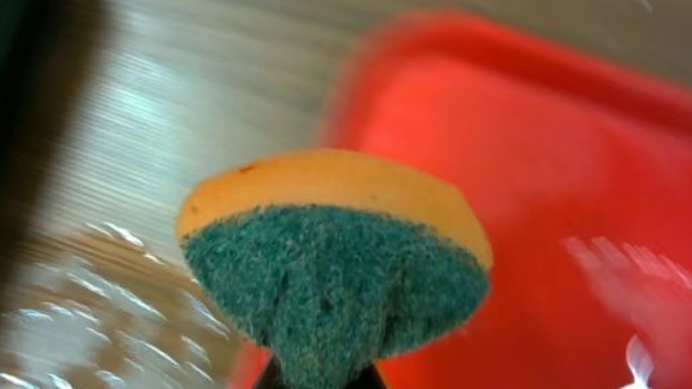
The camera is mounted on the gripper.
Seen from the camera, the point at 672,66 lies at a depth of 22.4 centimeters.
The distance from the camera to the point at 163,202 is 21.3 centimeters.
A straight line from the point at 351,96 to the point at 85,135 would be 13.2 centimeters long.
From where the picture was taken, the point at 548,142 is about 21.7 centimeters away.
